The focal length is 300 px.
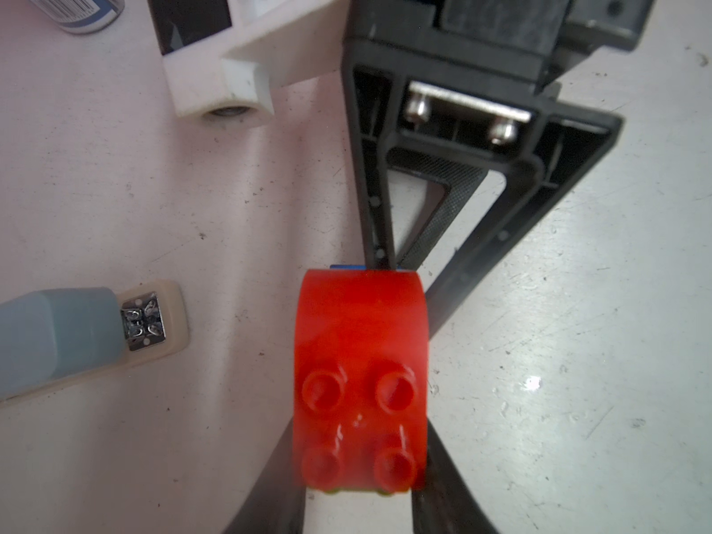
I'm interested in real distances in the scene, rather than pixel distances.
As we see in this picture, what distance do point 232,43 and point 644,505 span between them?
249mm

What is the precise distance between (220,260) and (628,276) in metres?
0.225

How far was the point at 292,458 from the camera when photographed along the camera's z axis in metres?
0.073

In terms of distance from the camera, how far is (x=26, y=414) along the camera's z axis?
17.8 centimetres

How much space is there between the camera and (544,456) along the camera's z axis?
0.153 metres

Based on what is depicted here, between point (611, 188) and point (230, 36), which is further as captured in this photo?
point (611, 188)

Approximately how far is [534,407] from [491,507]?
2.04 inches

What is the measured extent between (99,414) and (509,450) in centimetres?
23.0

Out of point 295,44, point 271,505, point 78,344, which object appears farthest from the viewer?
point 78,344

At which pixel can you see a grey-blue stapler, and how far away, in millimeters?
(18, 341), 114 millimeters

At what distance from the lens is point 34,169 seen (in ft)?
0.634

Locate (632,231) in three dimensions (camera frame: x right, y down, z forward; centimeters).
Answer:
(14.7, -1.8, 16.0)

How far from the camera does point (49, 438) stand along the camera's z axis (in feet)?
0.576

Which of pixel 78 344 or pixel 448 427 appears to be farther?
pixel 448 427

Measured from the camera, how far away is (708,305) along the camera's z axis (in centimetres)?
15.4

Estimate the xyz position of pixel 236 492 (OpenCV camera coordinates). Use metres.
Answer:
(-0.066, 0.115, 0.164)

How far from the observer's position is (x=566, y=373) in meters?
0.156

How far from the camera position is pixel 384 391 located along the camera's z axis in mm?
68
